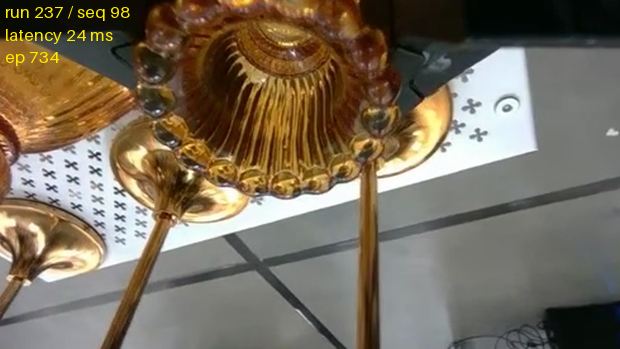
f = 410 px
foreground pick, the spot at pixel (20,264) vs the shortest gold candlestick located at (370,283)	the shortest gold candlestick located at (370,283)
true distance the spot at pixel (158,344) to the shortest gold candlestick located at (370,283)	3.11 m
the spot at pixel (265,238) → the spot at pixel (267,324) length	0.88 m
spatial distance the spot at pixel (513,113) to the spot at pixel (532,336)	2.63 m
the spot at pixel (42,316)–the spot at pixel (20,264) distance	2.93 m
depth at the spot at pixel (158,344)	2.81 m
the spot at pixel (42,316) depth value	2.60 m
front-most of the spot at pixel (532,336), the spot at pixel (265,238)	the spot at pixel (265,238)
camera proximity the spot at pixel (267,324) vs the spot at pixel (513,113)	the spot at pixel (513,113)
